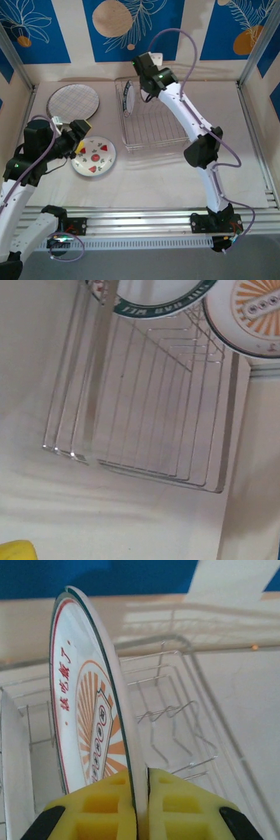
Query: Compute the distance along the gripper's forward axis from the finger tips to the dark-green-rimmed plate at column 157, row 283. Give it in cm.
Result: Approx. 36.0 cm.
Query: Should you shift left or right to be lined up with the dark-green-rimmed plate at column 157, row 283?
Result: Left.
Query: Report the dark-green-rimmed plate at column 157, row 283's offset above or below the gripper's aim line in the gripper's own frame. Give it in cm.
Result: Up: 6.4 cm.
